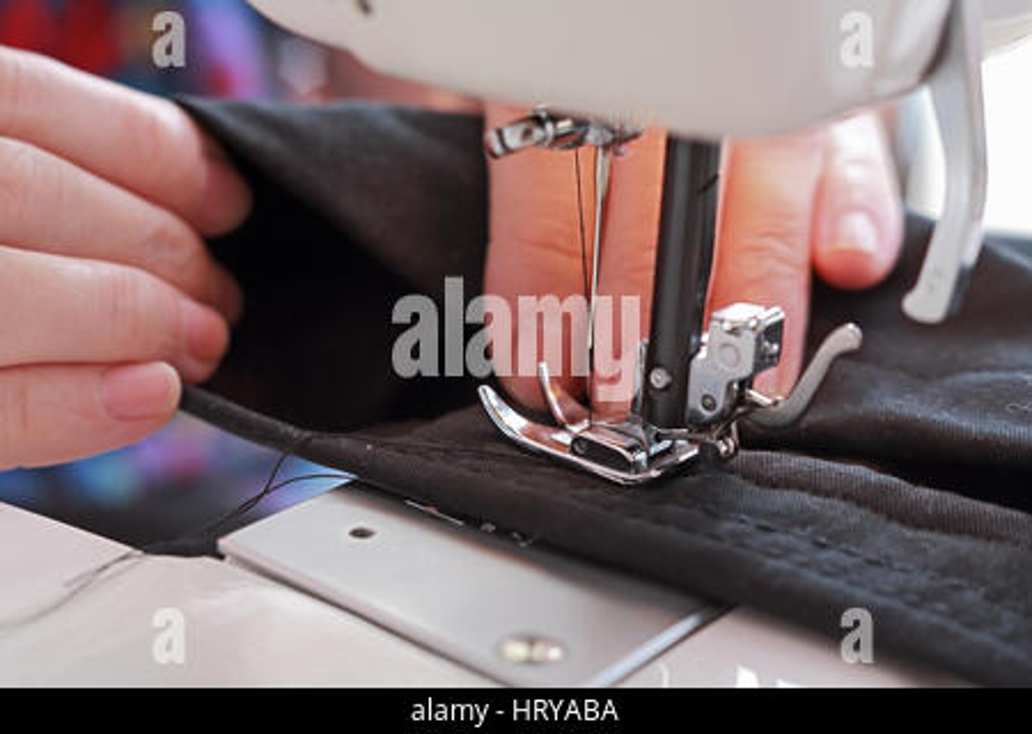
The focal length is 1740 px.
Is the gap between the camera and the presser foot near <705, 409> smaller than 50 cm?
yes
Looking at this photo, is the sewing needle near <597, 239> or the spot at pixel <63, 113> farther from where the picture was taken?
the spot at pixel <63, 113>
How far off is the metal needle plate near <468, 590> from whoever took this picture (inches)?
8.3 in
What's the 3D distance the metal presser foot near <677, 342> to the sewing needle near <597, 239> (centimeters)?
1.7 cm
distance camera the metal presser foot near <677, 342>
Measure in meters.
0.224 m
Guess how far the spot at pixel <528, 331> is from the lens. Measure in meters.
0.261 m
